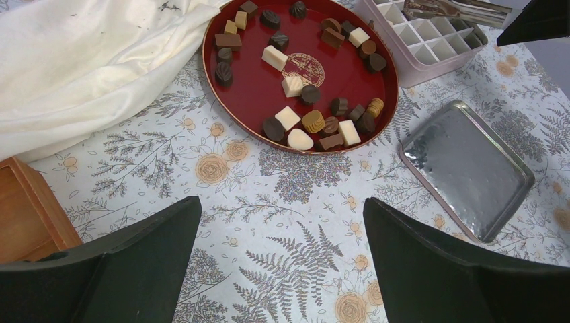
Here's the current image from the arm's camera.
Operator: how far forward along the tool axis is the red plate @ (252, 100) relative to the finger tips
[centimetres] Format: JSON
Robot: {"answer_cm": 24.8}
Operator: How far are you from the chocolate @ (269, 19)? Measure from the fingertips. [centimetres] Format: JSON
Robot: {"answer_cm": 39.3}
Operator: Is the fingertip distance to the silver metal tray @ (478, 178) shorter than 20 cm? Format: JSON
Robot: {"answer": false}
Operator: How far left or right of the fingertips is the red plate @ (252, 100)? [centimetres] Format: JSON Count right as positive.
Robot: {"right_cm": -4.6}
